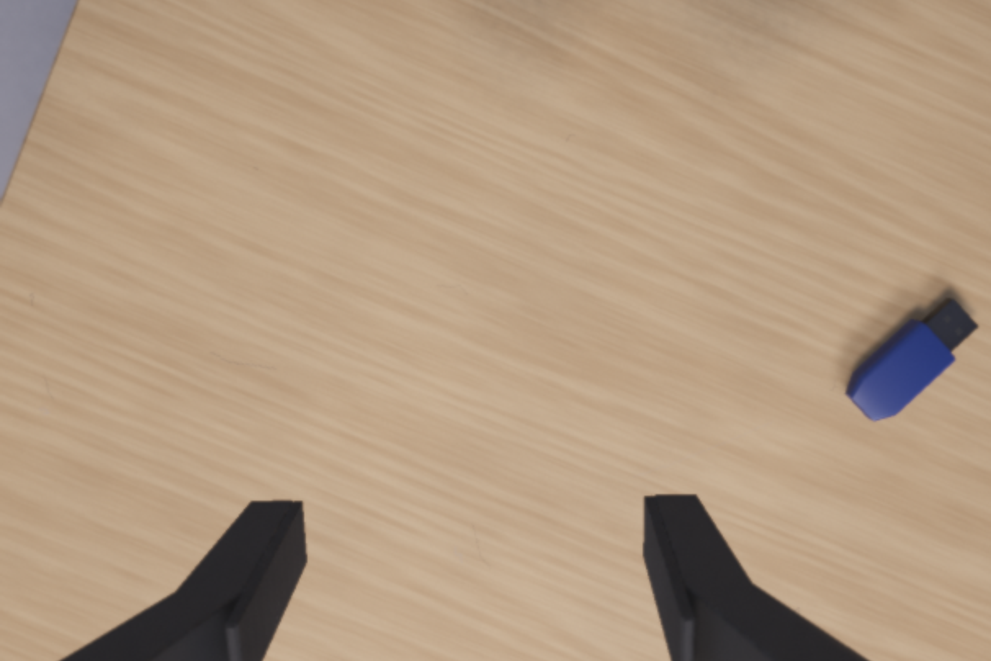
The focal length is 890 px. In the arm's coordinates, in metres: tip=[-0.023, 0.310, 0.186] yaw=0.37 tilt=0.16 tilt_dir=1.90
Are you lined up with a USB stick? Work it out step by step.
USB stick: pixel (910, 360)
Spot straight below the gripper: (497, 367)
Error right in the picture ≈ 0.125 m
Error up in the picture ≈ 0.002 m
Picture right, in the arm's axes = (cos(yaw), sin(yaw)) = (cos(0.37), sin(0.37)) = (0.932, 0.362)
Picture up, in the arm's axes = (-sin(yaw), cos(yaw)) = (-0.362, 0.932)
Move = error right × picture right + error up × picture up = 0.125 × (0.932, 0.362) + 0.002 × (-0.362, 0.932) = (0.116, 0.047) m
Target = tip + move = (-0.023, 0.310) + (0.116, 0.047) = (0.093, 0.357) m
Length of the move = √(0.116² + 0.047²) = 0.125 m
Lined up (within 0.02 m)? 0.125 ≥ 0.02, so no
